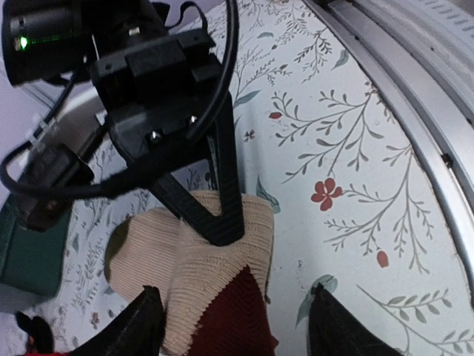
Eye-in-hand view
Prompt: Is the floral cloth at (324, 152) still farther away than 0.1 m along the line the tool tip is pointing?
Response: no

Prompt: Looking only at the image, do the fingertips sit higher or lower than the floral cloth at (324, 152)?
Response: The fingertips are lower in the image.

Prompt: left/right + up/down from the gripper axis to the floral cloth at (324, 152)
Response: Move 0.055 m right and 0.035 m up.

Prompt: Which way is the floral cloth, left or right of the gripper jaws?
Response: I'm going with right.

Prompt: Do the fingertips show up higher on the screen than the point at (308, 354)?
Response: Yes.

